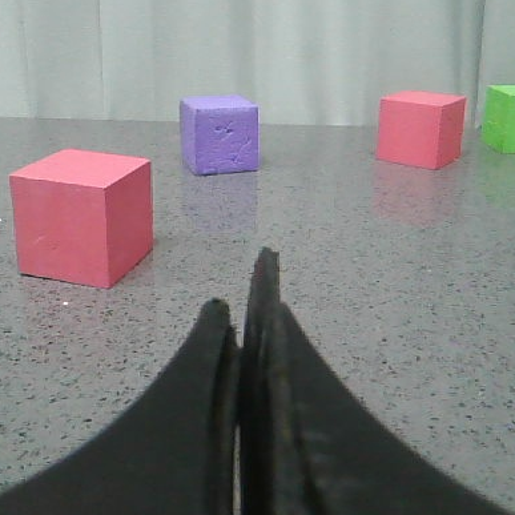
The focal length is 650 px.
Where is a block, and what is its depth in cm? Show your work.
Pixel: (81, 202)
Opposite edges: (15, 218), (152, 218)
Size in the image = 152 - 15 = 137 px
Physical size ~ 8.1 cm
Distance from the camera = focal length * physical size / size in the image = 650 * 8.1 / 137 = 38.4 cm
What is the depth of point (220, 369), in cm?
9.8
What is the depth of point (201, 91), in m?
0.782
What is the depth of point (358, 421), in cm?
8.0
